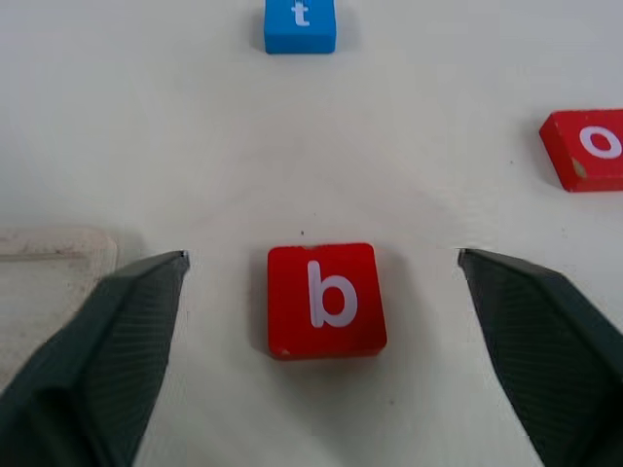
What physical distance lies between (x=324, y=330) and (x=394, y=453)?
36 millimetres

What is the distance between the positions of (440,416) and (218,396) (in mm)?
60

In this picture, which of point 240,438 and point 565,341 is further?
point 240,438

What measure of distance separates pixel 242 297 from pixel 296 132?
6.9 cm

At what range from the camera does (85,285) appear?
0.114m

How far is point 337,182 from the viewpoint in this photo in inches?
5.46

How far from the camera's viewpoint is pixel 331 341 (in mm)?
103

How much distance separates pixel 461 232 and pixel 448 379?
0.049 meters

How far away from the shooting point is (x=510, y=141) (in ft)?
0.483

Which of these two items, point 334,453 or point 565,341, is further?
point 334,453

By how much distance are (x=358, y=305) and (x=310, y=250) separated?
2.1 centimetres

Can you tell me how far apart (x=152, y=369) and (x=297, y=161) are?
9.0 centimetres

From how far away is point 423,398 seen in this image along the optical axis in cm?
10.4

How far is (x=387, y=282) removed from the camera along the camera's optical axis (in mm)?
118

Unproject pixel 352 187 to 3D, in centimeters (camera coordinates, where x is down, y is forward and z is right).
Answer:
(-1.7, 13.8, 1.7)

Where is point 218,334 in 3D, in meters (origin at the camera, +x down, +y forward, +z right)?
(0.029, 0.111, -0.025)

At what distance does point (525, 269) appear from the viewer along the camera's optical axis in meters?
0.078

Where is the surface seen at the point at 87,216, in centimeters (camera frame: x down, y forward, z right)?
(-0.6, 12.6, -7.2)

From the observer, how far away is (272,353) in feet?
0.355

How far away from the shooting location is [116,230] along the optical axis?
123 millimetres

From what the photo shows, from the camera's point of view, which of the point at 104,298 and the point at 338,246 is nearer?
the point at 104,298
